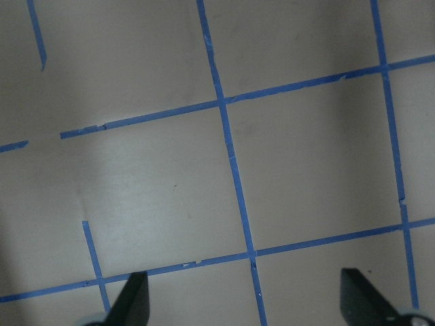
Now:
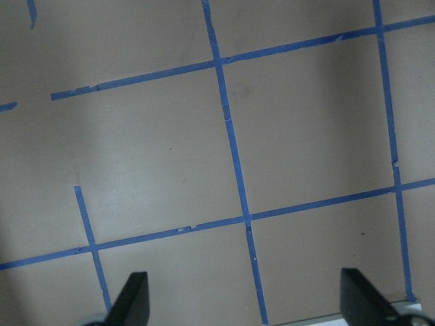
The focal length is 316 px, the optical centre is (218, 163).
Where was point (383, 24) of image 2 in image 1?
[388, 62]
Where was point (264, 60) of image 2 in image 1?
[267, 100]
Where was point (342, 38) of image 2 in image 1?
[346, 77]
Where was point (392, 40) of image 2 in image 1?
[397, 78]
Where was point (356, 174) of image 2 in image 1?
[362, 211]
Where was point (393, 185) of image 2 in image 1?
[400, 222]
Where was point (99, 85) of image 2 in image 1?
[106, 125]
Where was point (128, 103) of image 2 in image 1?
[134, 142]
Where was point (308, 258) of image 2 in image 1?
[313, 295]
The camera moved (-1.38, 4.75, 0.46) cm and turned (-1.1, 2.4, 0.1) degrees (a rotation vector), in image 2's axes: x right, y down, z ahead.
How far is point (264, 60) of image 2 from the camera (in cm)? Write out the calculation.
In image 1: (267, 100)
Lens distortion: small
With the camera's turn undone = (267, 100) rotated by (1.1, -2.4, -0.1) degrees = (254, 94)
Parallax in y = 94 − 60 = 34 px
Pixels from centre = 94 − 163 = -69 px
Depth = (focal length × move down − pixels from centre × move ahead) ÷ parallax = (316 × 4.75 − (-69) × 0.46) ÷ 34 = (1501 − (-31.74)) ÷ 34 = 1532.74 ÷ 34 = 45.1 cm
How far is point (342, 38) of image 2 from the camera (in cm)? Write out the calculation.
In image 1: (346, 77)
Lens distortion: small
With the camera's turn undone = (346, 77) rotated by (1.1, -2.4, -0.1) degrees = (331, 72)
Parallax in y = 72 − 38 = 34 px
Pixels from centre = 72 − 163 = -91 px
Depth = (focal length × move down − pixels from centre × move ahead) ÷ parallax = (316 × 4.75 − (-91) × 0.46) ÷ 34 = (1501 − (-41.86)) ÷ 34 = 1542.86 ÷ 34 = 45.4 cm
